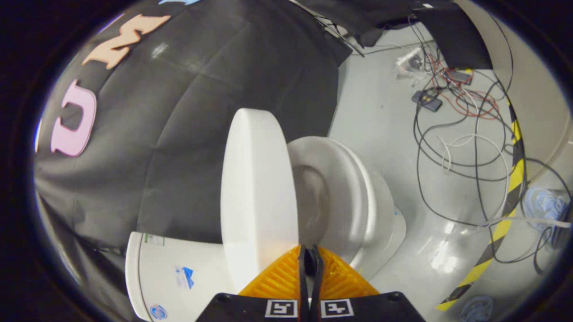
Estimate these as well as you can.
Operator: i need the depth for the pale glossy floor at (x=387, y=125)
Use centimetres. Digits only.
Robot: 61.4
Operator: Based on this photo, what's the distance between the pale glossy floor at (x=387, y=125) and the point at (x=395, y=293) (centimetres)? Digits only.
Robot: 68.6
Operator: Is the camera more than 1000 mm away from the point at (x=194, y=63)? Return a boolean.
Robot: False
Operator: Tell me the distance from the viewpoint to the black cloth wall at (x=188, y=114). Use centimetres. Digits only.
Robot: 55.9
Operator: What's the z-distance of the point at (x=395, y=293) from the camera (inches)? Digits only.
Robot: 2.1
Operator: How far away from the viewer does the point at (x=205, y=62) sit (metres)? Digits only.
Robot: 0.537
